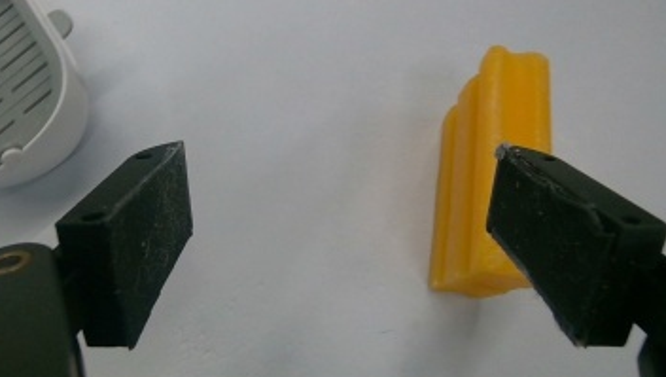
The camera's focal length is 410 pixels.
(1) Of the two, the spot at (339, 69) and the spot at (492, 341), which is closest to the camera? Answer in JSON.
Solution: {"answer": "spot at (492, 341)"}
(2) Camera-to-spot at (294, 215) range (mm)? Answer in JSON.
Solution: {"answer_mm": 229}
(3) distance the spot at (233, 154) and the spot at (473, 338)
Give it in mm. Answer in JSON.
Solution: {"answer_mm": 164}
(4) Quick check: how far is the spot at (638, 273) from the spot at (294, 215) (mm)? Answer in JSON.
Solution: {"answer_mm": 172}
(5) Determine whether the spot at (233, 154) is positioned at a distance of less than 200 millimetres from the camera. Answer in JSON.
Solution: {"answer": false}
